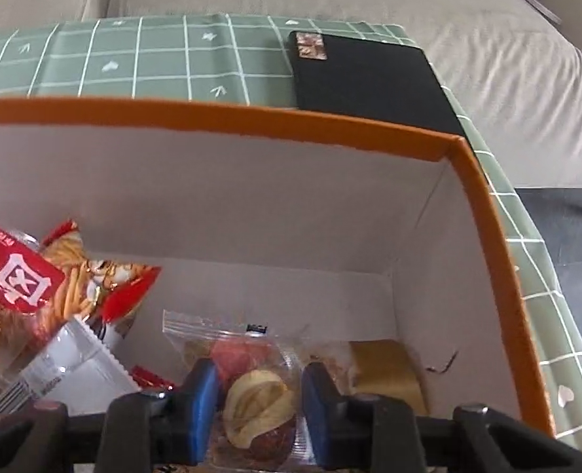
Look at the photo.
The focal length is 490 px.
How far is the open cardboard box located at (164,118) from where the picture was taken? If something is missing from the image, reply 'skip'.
~20.6 cm.

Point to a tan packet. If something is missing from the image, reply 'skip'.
(383,367)

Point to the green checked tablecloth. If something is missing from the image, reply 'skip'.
(152,58)

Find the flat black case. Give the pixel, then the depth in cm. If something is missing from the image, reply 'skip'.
(368,78), 42.9 cm

